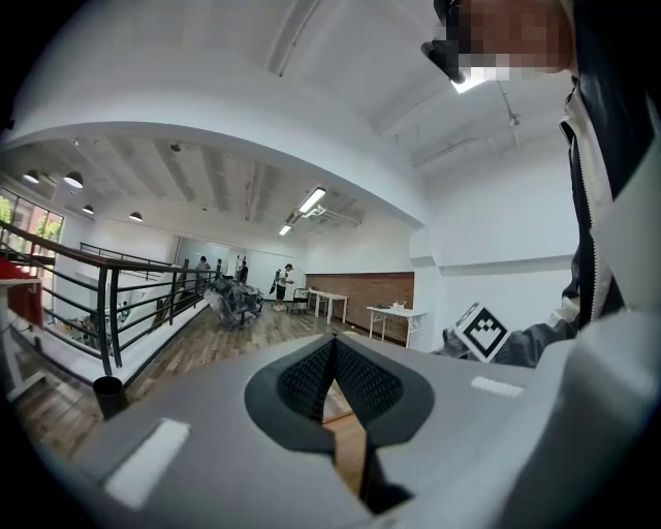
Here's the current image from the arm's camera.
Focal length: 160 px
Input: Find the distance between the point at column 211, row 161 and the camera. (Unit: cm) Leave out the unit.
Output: 277.1
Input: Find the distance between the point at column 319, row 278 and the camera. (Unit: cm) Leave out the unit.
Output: 585.3
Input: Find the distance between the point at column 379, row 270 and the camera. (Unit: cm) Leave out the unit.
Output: 332.6
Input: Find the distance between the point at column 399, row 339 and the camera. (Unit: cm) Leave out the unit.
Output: 263.0
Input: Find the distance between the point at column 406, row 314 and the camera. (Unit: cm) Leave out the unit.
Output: 195.6
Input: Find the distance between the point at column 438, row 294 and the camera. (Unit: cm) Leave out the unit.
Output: 207.6
